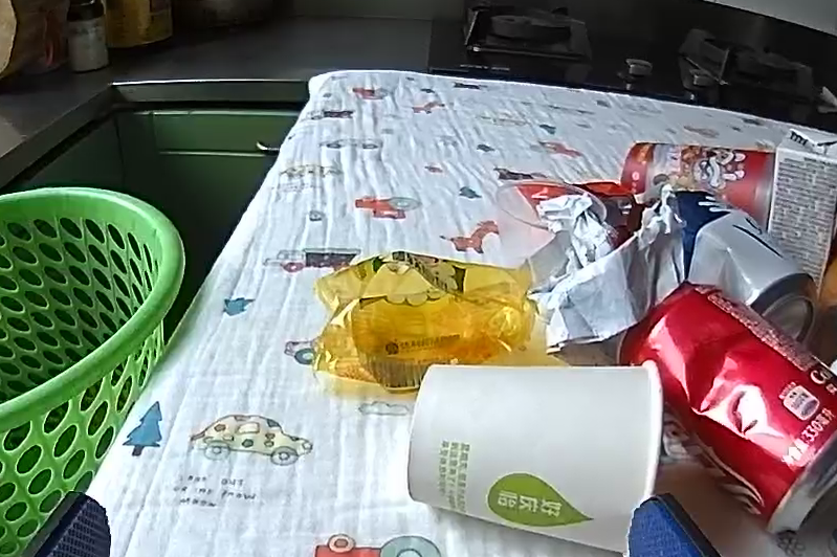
If I poke the right side of the dented red Coke can at pixel 746,399, as seen in the image, does it move closer to the tipped white paper cup at pixel 533,452?
=> yes
If a line-scan sensor read this frame column by column starting from the right edge, which would it capture first, the dented red Coke can at pixel 746,399 or the yellow wrapper at pixel 417,322?
=> the dented red Coke can
